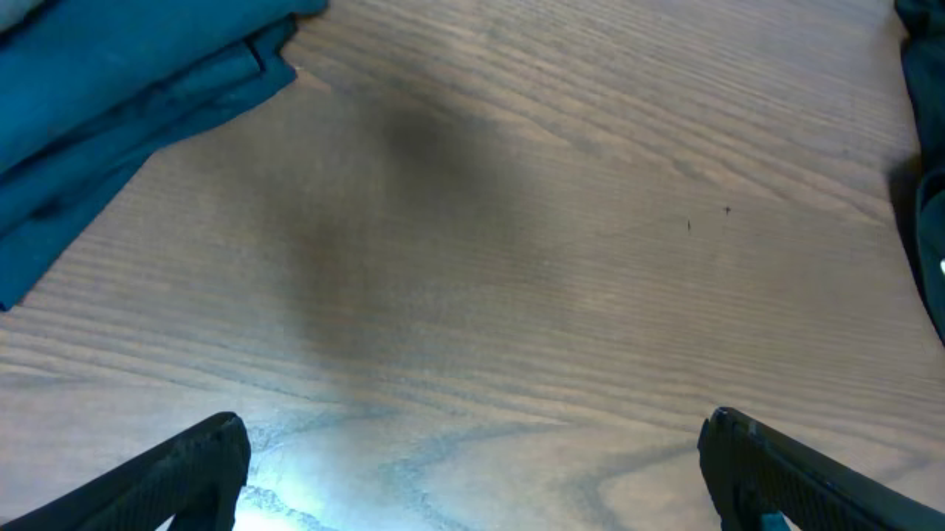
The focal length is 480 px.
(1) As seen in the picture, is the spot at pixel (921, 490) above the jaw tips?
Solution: no
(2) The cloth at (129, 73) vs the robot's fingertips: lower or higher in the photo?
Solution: higher
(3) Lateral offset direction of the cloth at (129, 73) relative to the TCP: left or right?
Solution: left
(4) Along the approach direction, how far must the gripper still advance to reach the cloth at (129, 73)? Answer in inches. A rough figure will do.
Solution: 6 in
